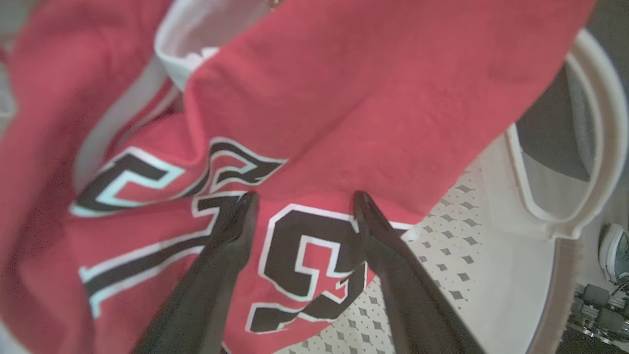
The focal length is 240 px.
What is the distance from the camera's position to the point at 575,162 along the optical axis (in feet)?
0.73

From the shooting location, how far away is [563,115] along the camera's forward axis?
8.23 inches

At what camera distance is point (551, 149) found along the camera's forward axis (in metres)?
0.24
